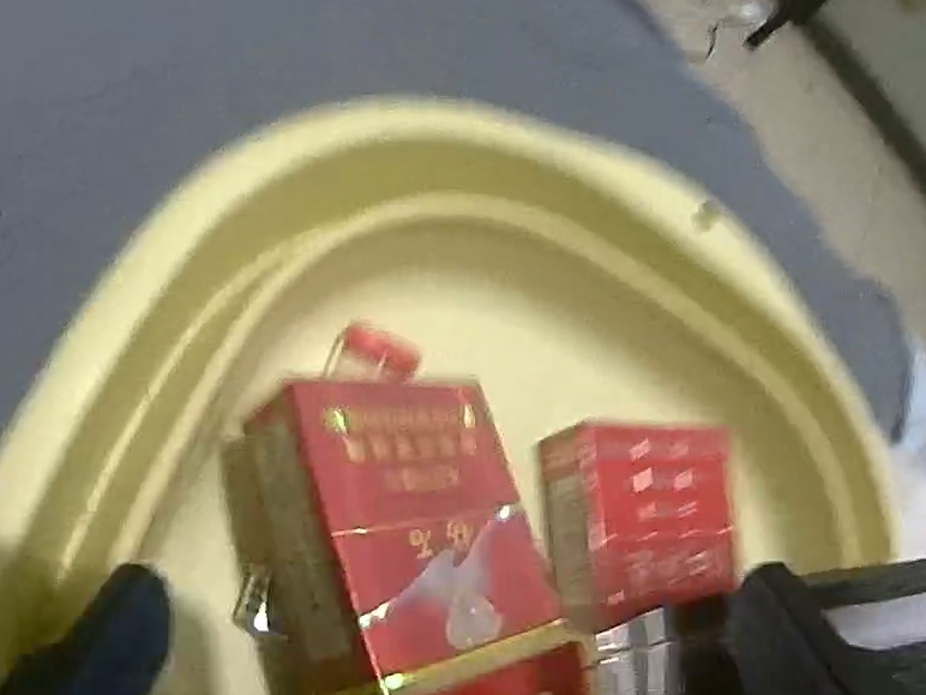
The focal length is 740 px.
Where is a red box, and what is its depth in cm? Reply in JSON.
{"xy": [632, 497], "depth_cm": 18.5}
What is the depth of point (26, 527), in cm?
11.3
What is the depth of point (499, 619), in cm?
14.3
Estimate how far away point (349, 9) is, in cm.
21.8
